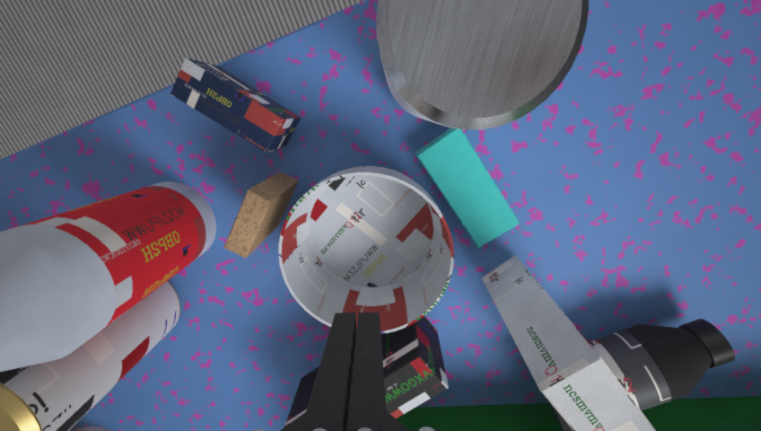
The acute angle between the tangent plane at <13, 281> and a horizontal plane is 62°.
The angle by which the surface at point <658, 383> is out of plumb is 74°.
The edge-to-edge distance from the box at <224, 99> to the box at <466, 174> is 81 mm.
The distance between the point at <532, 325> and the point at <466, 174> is 98 mm.
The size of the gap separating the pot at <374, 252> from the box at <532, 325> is 39 mm.
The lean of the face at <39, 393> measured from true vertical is 0°.
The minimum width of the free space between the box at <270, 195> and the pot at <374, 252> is 10 mm.
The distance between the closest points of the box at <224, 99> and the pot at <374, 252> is 32 mm.
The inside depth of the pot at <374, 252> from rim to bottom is 50 mm.
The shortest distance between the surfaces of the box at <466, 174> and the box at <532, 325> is 27 mm.
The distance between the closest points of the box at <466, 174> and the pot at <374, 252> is 8 mm.
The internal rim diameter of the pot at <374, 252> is 101 mm.
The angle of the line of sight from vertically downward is 17°.
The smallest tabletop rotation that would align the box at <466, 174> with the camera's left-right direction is 55°.
